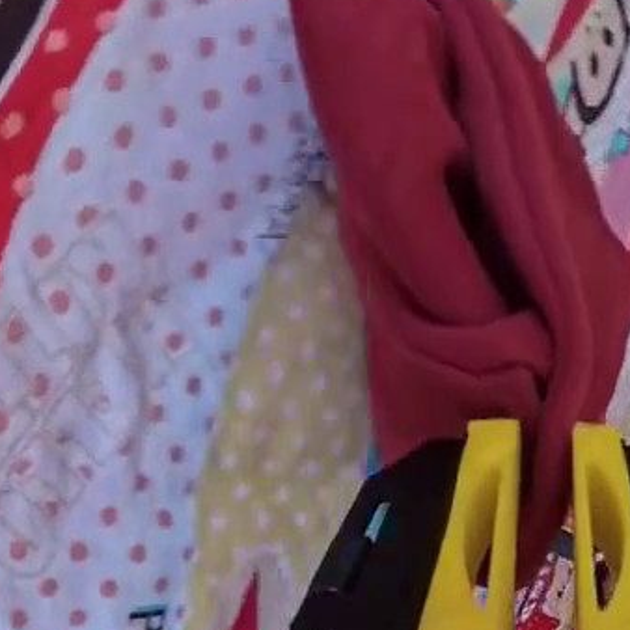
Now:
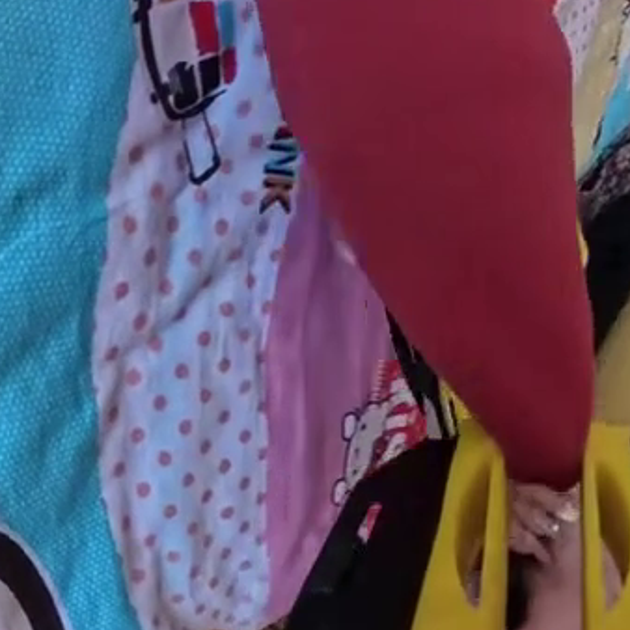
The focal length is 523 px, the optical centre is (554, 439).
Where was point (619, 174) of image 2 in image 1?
out of view
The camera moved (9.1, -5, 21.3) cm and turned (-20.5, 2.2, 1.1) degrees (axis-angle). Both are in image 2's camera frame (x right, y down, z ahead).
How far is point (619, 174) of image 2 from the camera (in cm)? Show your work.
Match in image 1: out of view, so can't triangulate
Estimated depth ~ 65.8 cm
